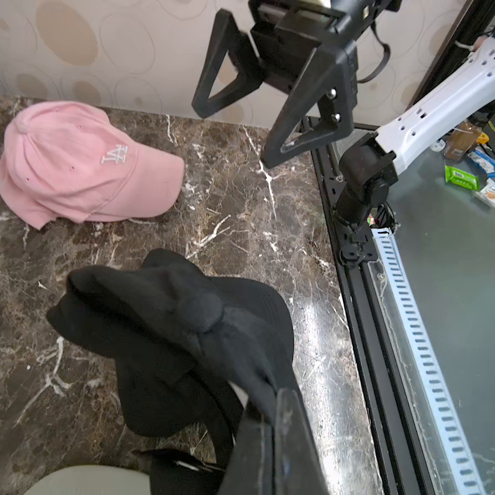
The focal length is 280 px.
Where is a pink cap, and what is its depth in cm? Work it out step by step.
Position in the image: (77, 170)
Edge pixels: (83, 104), (96, 220)
Size in pixels = √((96 - 83)² + (220 - 104)²) = 117 px
Actual size ≈ 18.5 cm
Depth = focal length · actual size / size in pixels = 280 · 18.5 / 117 = 44.3 cm
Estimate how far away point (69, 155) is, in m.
0.41
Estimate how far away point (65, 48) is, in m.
0.57
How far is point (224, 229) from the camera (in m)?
0.48
